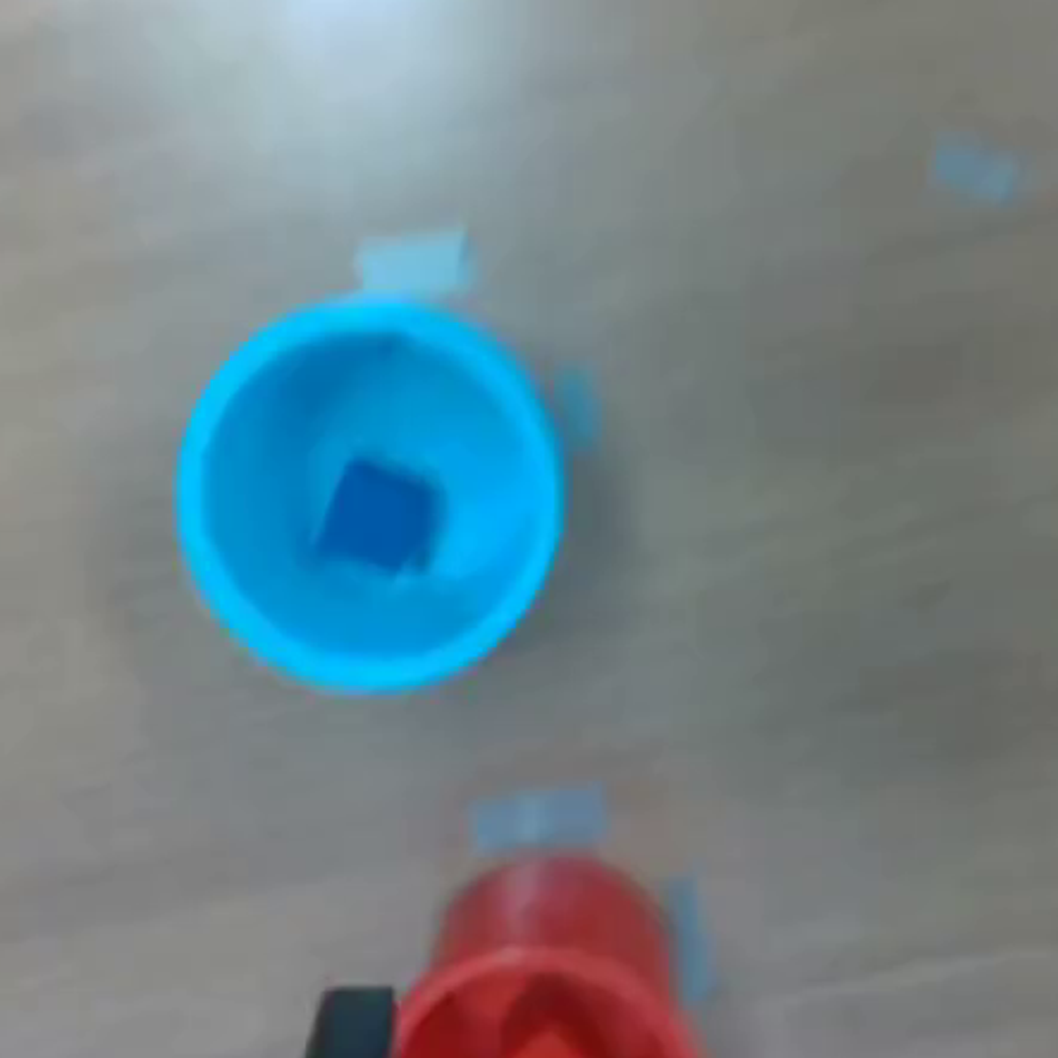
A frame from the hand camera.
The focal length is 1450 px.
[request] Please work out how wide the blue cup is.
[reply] 0.100 meters.
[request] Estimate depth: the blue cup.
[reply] 0.423 meters.
